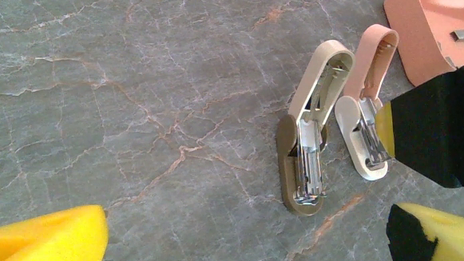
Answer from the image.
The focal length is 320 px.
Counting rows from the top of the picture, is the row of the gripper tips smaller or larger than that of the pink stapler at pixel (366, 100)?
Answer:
Larger
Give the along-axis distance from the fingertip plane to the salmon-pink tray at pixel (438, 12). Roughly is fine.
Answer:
About 33 centimeters
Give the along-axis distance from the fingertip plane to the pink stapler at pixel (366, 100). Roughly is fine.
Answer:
About 15 centimeters
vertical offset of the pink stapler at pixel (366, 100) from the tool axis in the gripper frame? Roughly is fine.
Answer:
3 centimeters down
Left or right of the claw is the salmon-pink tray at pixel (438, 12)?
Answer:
Right
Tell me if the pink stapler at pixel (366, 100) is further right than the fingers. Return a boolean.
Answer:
True
